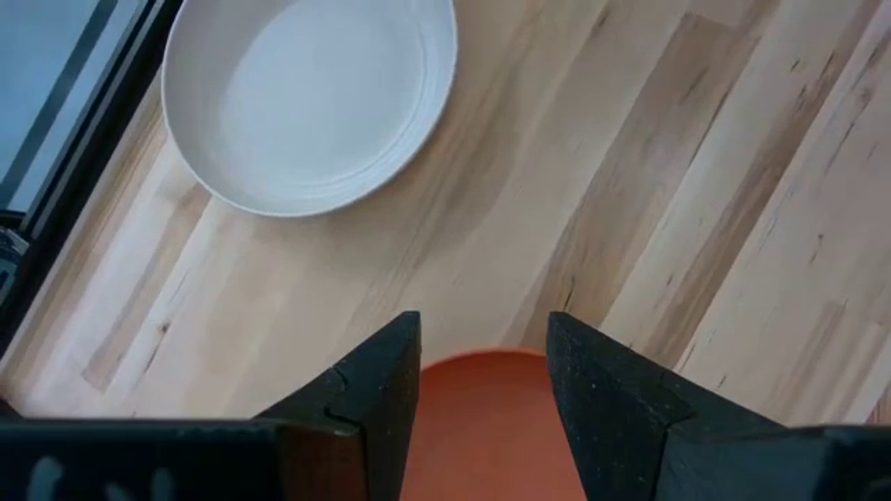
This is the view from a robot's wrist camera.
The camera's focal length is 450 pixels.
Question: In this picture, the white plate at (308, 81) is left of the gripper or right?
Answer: Left

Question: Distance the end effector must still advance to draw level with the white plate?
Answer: 232 mm

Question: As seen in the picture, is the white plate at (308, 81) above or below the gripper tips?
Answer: Above

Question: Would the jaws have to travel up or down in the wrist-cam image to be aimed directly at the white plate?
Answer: Up

